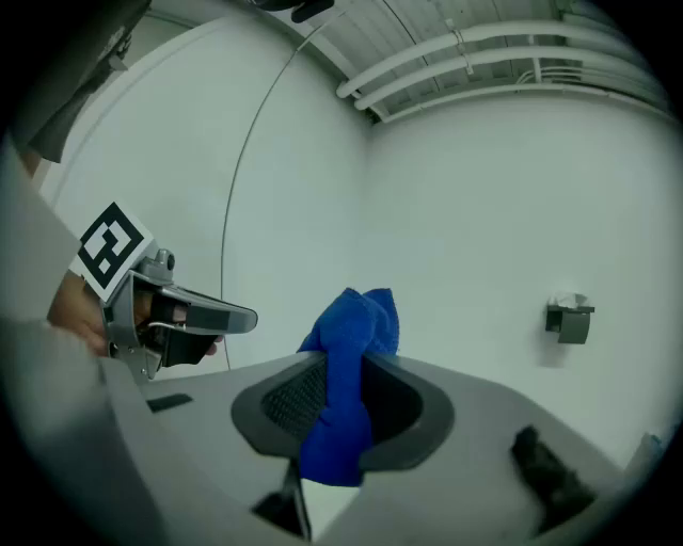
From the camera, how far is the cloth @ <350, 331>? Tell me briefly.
10.0 cm, roughly.
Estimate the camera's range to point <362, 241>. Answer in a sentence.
The camera is 99.9 cm from point <362, 241>.
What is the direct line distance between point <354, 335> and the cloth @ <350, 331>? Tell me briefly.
roughly 0.4 cm
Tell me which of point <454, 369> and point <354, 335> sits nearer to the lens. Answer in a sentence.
Point <354, 335> is nearer.
